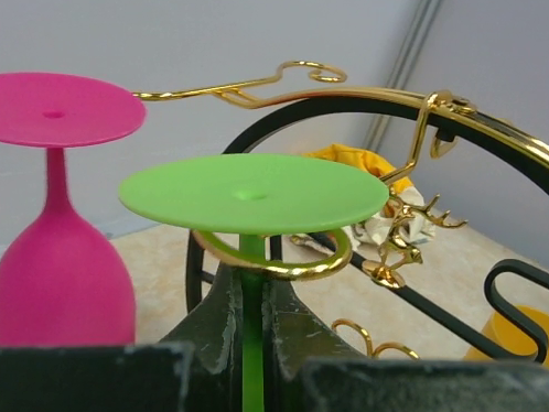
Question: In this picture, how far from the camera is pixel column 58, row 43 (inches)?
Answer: Approximately 15 in.

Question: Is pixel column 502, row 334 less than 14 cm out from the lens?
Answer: No.

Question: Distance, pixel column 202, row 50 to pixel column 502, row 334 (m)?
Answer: Approximately 0.43 m.

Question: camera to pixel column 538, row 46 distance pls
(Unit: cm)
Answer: Approximately 76 cm.

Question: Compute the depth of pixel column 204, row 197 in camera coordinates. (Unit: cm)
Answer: Approximately 11 cm.

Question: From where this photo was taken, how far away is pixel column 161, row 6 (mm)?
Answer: Approximately 445 mm.

